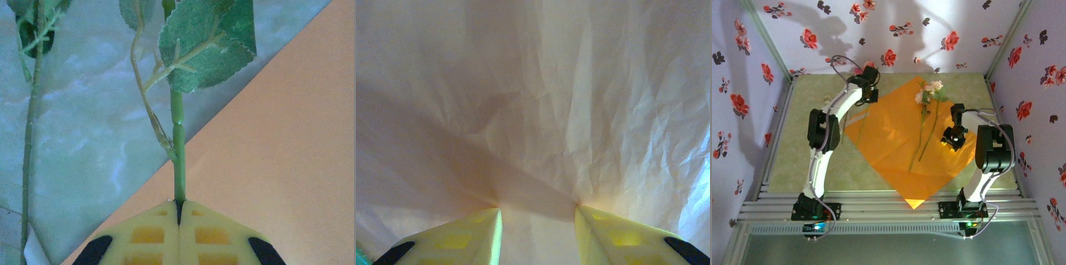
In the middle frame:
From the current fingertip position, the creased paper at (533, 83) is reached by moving 0 cm left, 6 cm up and 0 cm back.
